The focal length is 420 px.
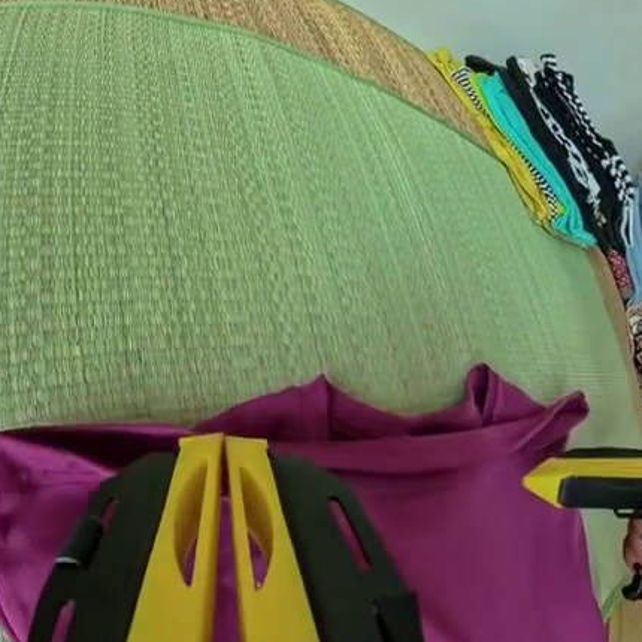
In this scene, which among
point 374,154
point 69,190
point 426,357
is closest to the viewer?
point 69,190

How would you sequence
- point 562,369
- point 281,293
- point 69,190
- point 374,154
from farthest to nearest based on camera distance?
point 562,369 → point 374,154 → point 281,293 → point 69,190

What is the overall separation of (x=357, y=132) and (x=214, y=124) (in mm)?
242

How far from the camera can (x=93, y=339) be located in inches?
10.16

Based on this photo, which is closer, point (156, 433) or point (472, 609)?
point (156, 433)

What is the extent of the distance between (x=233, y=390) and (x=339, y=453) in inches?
3.68

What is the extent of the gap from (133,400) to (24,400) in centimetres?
7.2

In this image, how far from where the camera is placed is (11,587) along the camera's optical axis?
0.142 meters

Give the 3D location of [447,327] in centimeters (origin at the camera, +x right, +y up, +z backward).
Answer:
(15.4, -0.3, -51.7)

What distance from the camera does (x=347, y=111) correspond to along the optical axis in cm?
61.9

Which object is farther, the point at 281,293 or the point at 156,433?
the point at 281,293

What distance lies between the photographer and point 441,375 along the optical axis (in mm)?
469

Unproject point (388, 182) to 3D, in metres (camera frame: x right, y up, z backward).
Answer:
(0.096, 0.191, -0.586)

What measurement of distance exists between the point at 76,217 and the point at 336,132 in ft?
1.261

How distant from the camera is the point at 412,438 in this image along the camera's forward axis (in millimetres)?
360

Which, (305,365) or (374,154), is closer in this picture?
(305,365)

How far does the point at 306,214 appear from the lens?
1.471ft

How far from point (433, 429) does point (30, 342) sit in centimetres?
35.5

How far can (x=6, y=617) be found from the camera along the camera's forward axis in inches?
5.18

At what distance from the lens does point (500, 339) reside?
595mm

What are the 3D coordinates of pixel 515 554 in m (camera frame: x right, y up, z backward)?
(0.238, -0.243, -0.411)

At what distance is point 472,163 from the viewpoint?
33.48 inches

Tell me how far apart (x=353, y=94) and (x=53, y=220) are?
53.9 cm
